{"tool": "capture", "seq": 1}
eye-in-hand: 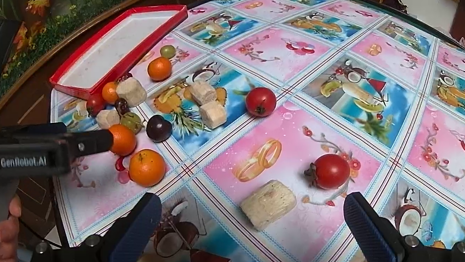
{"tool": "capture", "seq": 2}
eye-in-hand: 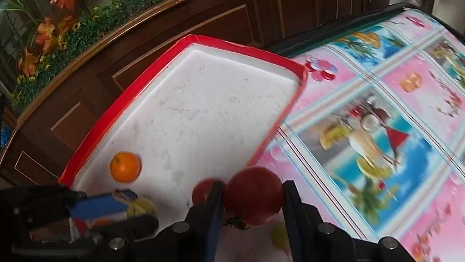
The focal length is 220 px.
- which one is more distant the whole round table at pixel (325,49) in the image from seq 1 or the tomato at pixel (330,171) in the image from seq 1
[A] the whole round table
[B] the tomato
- A
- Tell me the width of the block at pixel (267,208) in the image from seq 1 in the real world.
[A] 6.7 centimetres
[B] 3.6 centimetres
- B
